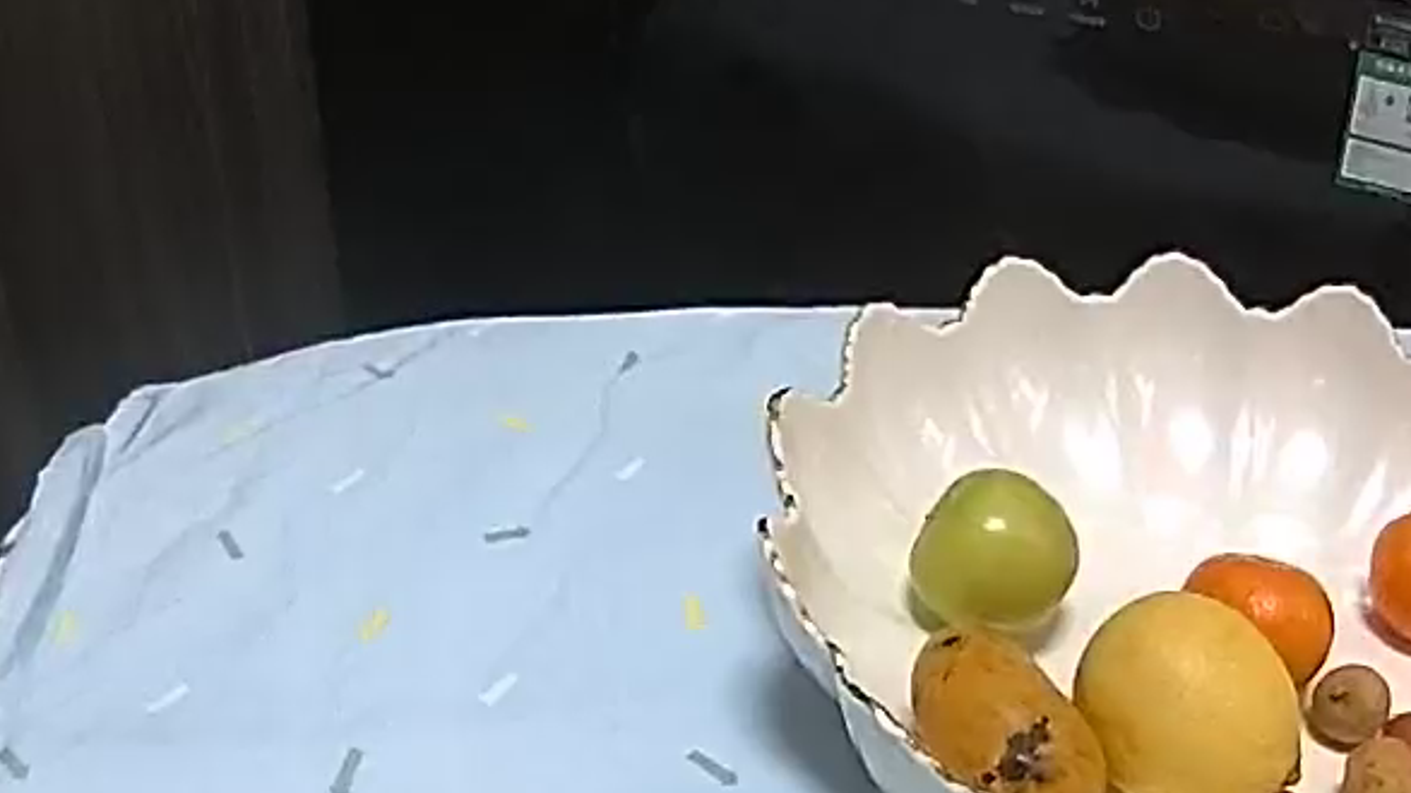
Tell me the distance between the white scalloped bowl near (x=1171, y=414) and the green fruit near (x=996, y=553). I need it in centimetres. 12.2 centimetres.
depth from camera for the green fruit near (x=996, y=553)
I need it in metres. 0.395 metres.
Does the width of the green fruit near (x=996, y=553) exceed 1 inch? Yes.
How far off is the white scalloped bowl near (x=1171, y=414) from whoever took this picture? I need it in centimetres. 46.7 centimetres.
